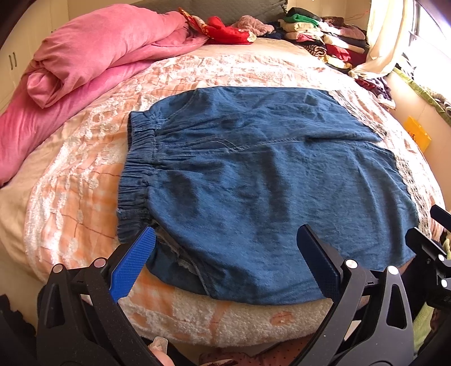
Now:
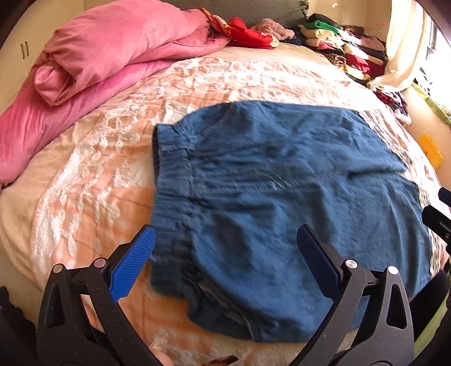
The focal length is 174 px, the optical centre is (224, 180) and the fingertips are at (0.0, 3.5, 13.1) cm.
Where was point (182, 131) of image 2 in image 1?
[152, 115]
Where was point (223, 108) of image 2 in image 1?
[188, 95]
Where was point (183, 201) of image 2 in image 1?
[146, 166]
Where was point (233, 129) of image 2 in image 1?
[194, 110]
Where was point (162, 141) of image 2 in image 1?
[134, 125]
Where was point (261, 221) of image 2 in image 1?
[210, 177]
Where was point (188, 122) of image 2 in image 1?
[157, 108]
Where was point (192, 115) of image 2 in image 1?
[160, 102]
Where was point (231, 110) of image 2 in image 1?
[195, 96]
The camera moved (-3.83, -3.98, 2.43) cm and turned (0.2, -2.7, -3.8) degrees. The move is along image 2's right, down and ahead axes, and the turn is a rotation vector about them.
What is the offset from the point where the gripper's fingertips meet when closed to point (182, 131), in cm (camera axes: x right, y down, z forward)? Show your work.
Match in image 1: (152, 115)
Lens distortion: too large to triangulate
Depth by eye: about 21.6 cm
Right of the camera: about -5.5 cm
Down from the camera: about -6.4 cm
Offset = (right, down, depth) - fingertips = (-5.5, -6.4, 21.6) - (0.0, 3.5, 13.1) = (-5.5, -9.9, 8.5) cm
Would the fingertips close on that exact spot? no
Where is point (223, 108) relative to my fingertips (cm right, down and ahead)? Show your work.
Match in image 1: (188, 95)
Lens distortion: too large to triangulate
Depth by eye: about 24.8 cm
Right of the camera: about -0.1 cm
Down from the camera: about -10.9 cm
Offset = (right, down, depth) - fingertips = (-0.1, -10.9, 24.8) - (0.0, 3.5, 13.1) = (-0.1, -14.4, 11.7) cm
Would the fingertips close on that exact spot? no
